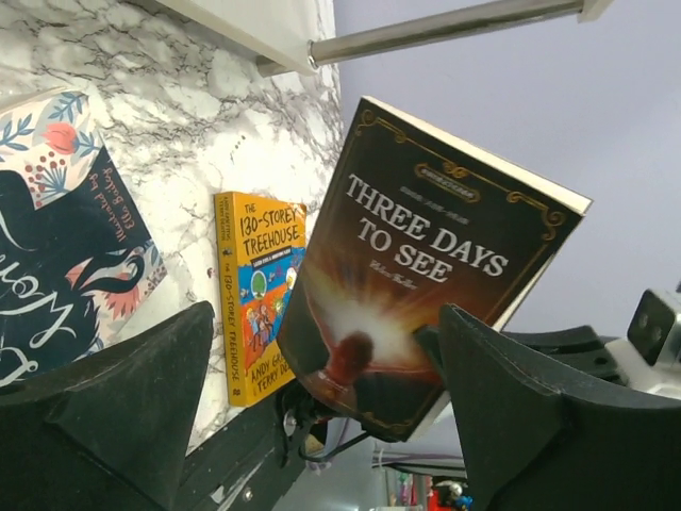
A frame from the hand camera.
Give me the range from the camera to the dark brown book at pixel (431, 223).
~246 mm.
so is the dark brown book at pixel (431, 223) left of the tool tip or what
No.
